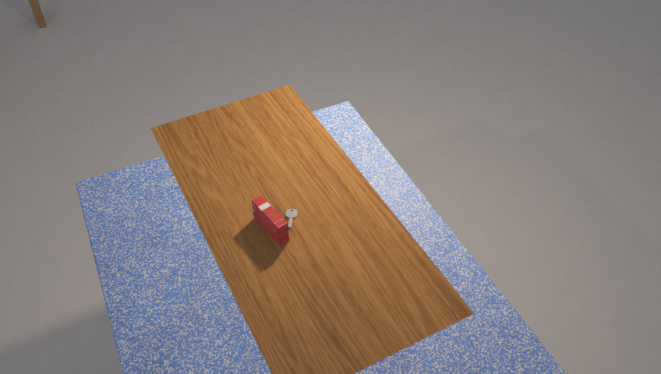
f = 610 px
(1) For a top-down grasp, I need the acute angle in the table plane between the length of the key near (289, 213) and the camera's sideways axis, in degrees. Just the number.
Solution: 86
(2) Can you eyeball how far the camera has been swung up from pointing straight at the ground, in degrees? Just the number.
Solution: 44
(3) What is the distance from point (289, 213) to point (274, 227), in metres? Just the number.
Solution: 0.076
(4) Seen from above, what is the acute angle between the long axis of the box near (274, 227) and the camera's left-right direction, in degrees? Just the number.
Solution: 52
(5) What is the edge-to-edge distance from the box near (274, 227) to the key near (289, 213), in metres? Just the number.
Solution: 0.015
